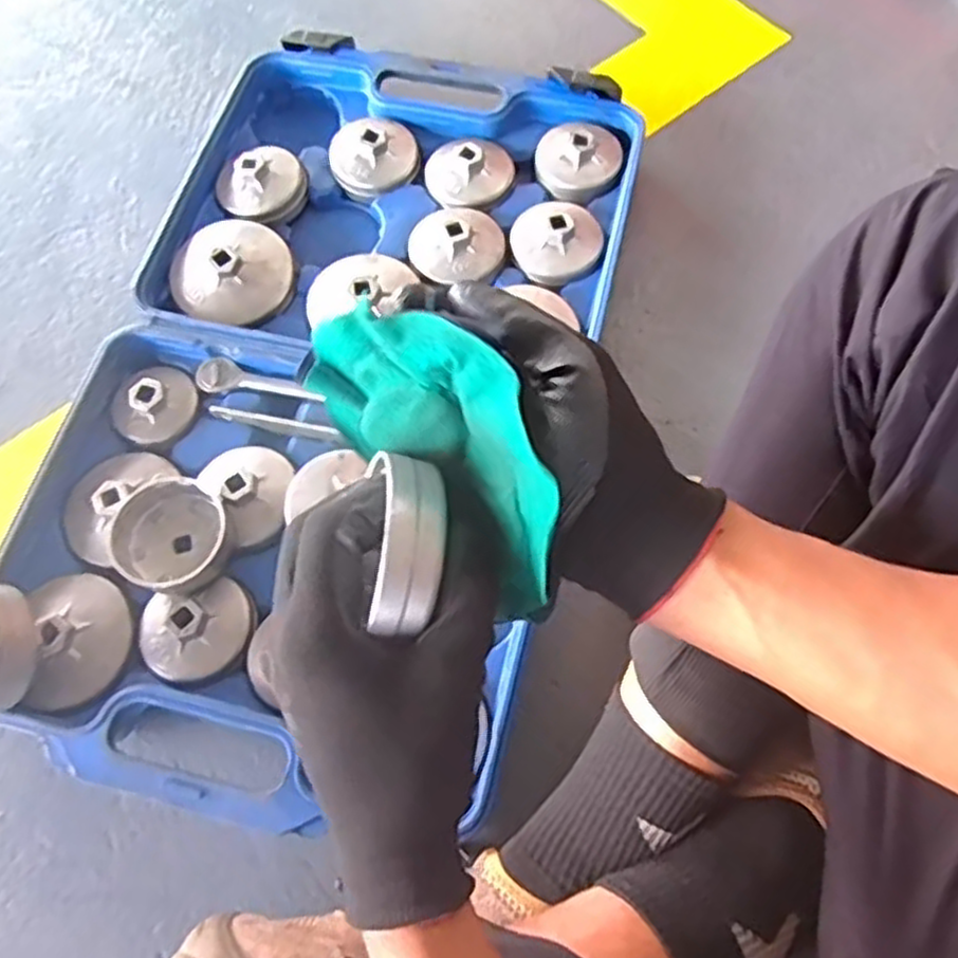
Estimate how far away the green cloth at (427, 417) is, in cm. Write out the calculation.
Edge pixels: (315, 328), (548, 606)
Actual span across the view ≈ 14.7 cm
Span in pixels = sqrt((548 - 315)^2 + (606 - 328)^2) = 363 px
Focal length ≈ 780 px
Depth = focal length * actual span / span in pixels = 780 * 14.7 / 363 = 31.6 cm
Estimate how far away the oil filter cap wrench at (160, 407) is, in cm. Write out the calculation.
Edge pixels: (110, 407), (198, 407)
Actual span across the view ≈ 6.9 cm
Span in pixels = 198 - 110 = 88 px
Depth = focal length * actual span / span in pixels = 780 * 6.9 / 88 = 61.2 cm
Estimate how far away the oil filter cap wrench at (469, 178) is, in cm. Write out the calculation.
Edge pixels: (424, 173), (515, 173)
Actual span across the view ≈ 8.2 cm
Span in pixels = 515 - 424 = 91 px
Depth = focal length * actual span / span in pixels = 780 * 8.2 / 91 = 70.3 cm
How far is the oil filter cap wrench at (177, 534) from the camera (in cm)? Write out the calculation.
Edge pixels: (108, 534), (232, 535)
Actual span across the view ≈ 8.8 cm
Span in pixels = sqrt((232 - 108)^2 + (535 - 534)^2) = 124 px
Depth = focal length * actual span / span in pixels = 780 * 8.8 / 124 = 55.4 cm
